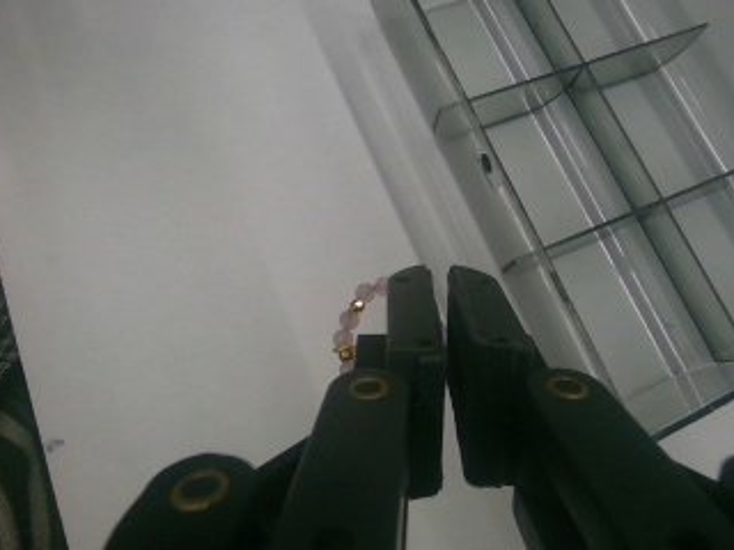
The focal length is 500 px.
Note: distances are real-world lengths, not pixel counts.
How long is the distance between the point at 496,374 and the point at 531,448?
0.011 m

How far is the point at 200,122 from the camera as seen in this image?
0.191m

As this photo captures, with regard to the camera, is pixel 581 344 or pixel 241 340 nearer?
pixel 581 344

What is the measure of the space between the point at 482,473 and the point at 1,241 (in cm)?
17.7

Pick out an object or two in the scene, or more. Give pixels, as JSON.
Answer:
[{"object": "bracelet", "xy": [354, 321]}]

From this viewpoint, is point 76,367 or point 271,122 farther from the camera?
point 271,122

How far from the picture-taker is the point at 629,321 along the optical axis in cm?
18.2

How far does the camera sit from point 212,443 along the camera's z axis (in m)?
0.162

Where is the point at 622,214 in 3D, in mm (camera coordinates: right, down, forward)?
(90, -21, 171)

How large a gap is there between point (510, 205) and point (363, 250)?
0.058 m

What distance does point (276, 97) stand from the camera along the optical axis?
0.197 metres

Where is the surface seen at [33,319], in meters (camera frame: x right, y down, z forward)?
(-0.110, 0.015, 0.167)

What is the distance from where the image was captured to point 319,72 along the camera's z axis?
0.202 meters

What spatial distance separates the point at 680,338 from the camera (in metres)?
0.178

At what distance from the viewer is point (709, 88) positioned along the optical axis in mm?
200

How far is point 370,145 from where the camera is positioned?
0.641 feet

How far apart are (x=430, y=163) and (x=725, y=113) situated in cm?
12.4

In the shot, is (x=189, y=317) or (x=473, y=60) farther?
(x=473, y=60)
